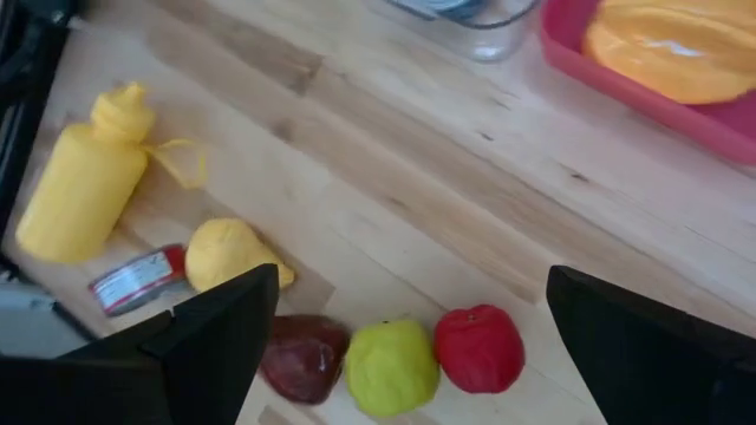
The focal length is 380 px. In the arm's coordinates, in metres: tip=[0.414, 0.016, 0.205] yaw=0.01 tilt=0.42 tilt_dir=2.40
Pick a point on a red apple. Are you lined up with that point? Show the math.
Red apple: pixel (480, 347)
Spot straight below the gripper: (474, 218)
Offset right in the image ≈ 0.010 m
Offset up in the image ≈ -0.084 m
Image right, in the arm's axes = (cos(yaw), sin(yaw)) = (cos(0.01), sin(0.01)) = (1.000, 0.010)
Image up, in the arm's axes = (-sin(yaw), cos(yaw)) = (-0.010, 1.000)
Move = offset right * image right + offset up * image up = 0.010 * (1.000, 0.010) + (-0.084) * (-0.010, 1.000) = (0.011, -0.084) m
New position = tip + move = (0.414, 0.016) + (0.011, -0.084) = (0.425, -0.068) m
Distance to move = sqrt(0.011^2 + (-0.084)^2) = 0.085 m
Lined up (within 0.02 m)? 0.085 >= 0.02, so no
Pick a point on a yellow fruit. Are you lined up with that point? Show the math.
Yellow fruit: pixel (227, 250)
Spot straight below the gripper: (474, 218)
Offset right in the image ≈ -0.191 m
Offset up in the image ≈ -0.027 m
Image right, in the arm's axes = (cos(yaw), sin(yaw)) = (cos(0.01), sin(0.01)) = (1.000, 0.010)
Image up, in the arm's axes = (-sin(yaw), cos(yaw)) = (-0.010, 1.000)
Move = offset right * image right + offset up * image up = -0.191 * (1.000, 0.010) + (-0.027) * (-0.010, 1.000) = (-0.191, -0.029) m
New position = tip + move = (0.414, 0.016) + (-0.191, -0.029) = (0.223, -0.013) m
Distance to move = sqrt((-0.191)^2 + (-0.029)^2) = 0.193 m
Lined up (within 0.02 m)? 0.193 >= 0.02, so no
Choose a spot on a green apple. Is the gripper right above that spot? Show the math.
Green apple: pixel (390, 365)
Spot straight below the gripper: (474, 218)
Offset right in the image ≈ -0.051 m
Offset up in the image ≈ -0.101 m
Image right, in the arm's axes = (cos(yaw), sin(yaw)) = (cos(0.01), sin(0.01)) = (1.000, 0.010)
Image up, in the arm's axes = (-sin(yaw), cos(yaw)) = (-0.010, 1.000)
Move = offset right * image right + offset up * image up = -0.051 * (1.000, 0.010) + (-0.101) * (-0.010, 1.000) = (-0.050, -0.102) m
New position = tip + move = (0.414, 0.016) + (-0.050, -0.102) = (0.364, -0.086) m
Distance to move = sqrt((-0.050)^2 + (-0.102)^2) = 0.114 m
Lined up (within 0.02 m)? 0.114 >= 0.02, so no
